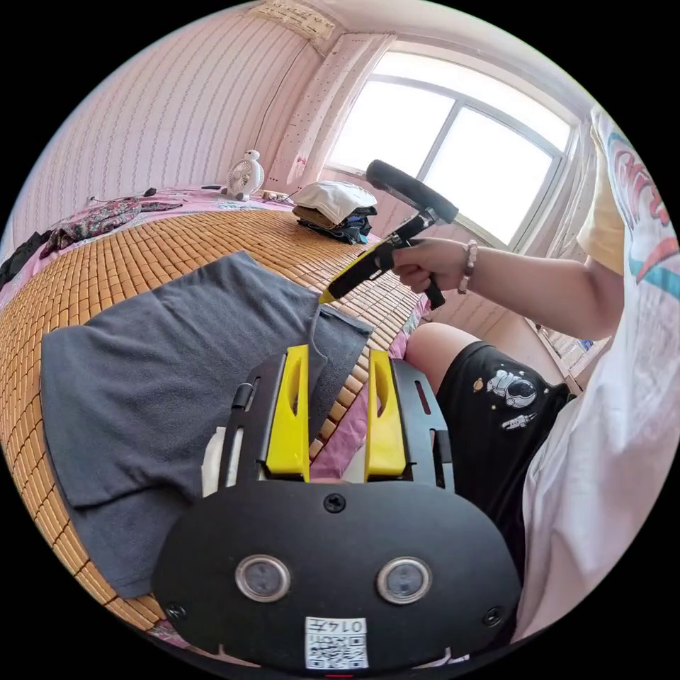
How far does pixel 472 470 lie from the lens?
0.593ft

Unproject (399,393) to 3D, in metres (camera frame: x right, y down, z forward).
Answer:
(0.026, 0.022, 0.089)

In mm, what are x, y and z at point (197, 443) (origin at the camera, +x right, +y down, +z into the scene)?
(-127, 84, 133)

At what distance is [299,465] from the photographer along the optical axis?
2.37 inches

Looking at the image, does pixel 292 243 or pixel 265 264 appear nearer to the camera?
pixel 265 264

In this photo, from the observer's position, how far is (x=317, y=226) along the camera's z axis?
71.8cm

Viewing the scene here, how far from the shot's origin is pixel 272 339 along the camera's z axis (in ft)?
0.833

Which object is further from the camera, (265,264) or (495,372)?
(265,264)

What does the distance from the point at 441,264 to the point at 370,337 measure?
166mm

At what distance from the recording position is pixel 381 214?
1507mm

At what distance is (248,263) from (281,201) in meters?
1.053

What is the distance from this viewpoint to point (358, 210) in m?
0.678

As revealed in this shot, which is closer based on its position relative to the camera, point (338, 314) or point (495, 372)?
point (495, 372)

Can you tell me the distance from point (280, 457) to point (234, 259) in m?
0.373

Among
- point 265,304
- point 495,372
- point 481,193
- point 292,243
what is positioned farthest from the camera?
point 481,193

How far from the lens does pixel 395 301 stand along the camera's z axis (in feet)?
1.624

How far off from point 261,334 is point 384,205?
5.737 ft

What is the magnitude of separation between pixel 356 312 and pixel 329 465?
0.279 meters

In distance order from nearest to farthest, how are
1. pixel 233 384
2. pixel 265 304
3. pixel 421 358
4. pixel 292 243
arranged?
pixel 233 384 < pixel 265 304 < pixel 421 358 < pixel 292 243

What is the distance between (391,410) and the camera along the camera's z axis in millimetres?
81

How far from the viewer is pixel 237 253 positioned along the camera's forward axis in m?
0.338

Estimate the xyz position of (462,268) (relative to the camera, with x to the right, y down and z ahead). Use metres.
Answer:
(0.163, -0.105, 0.231)

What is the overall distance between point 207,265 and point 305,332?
227 millimetres
